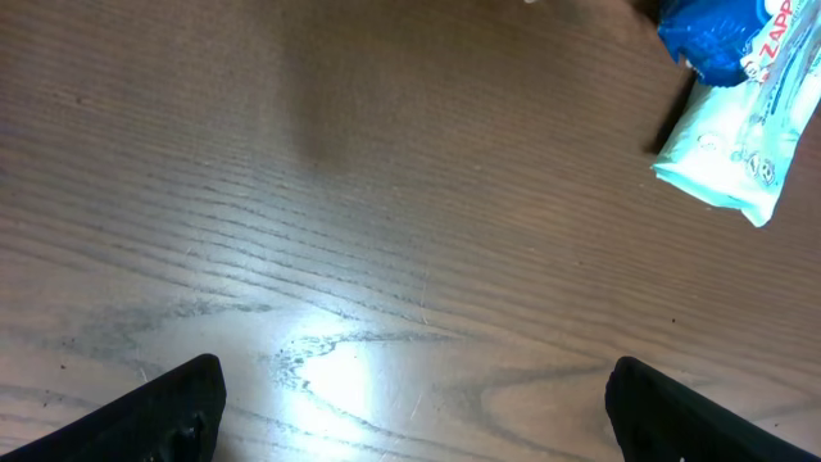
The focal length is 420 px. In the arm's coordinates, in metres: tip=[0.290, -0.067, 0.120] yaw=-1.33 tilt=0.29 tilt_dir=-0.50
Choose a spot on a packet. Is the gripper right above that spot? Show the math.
Packet: pixel (725, 158)
Spot straight below the gripper: (362, 236)
Offset right in the picture ≈ 0.184 m
Offset up in the picture ≈ 0.043 m
Picture right, in the arm's axes = (cos(yaw), sin(yaw)) = (cos(-1.33), sin(-1.33)) = (0.238, -0.971)
Picture up, in the arm's axes = (-sin(yaw), cos(yaw)) = (0.971, 0.238)
Move = offset right × picture right + offset up × picture up = 0.184 × (0.238, -0.971) + 0.043 × (0.971, 0.238) = (0.086, -0.168) m
New position = tip + move = (0.290, -0.067) + (0.086, -0.168) = (0.376, -0.235) m
Distance to move = √(0.086² + (-0.168)²) = 0.189 m
Lined up (within 0.02 m)? 0.189 ≥ 0.02, so no
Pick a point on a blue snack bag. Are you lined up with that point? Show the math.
Blue snack bag: pixel (727, 34)
Spot straight below the gripper: (362, 236)
Offset right in the picture ≈ 0.157 m
Offset up in the picture ≈ 0.098 m
Picture right, in the arm's axes = (cos(yaw), sin(yaw)) = (cos(-1.33), sin(-1.33)) = (0.238, -0.971)
Picture up, in the arm's axes = (-sin(yaw), cos(yaw)) = (0.971, 0.238)
Move = offset right × picture right + offset up × picture up = 0.157 × (0.238, -0.971) + 0.098 × (0.971, 0.238) = (0.133, -0.129) m
New position = tip + move = (0.290, -0.067) + (0.133, -0.129) = (0.423, -0.196) m
Distance to move = √(0.133² + (-0.129)²) = 0.185 m
Lined up (within 0.02 m)? 0.185 ≥ 0.02, so no
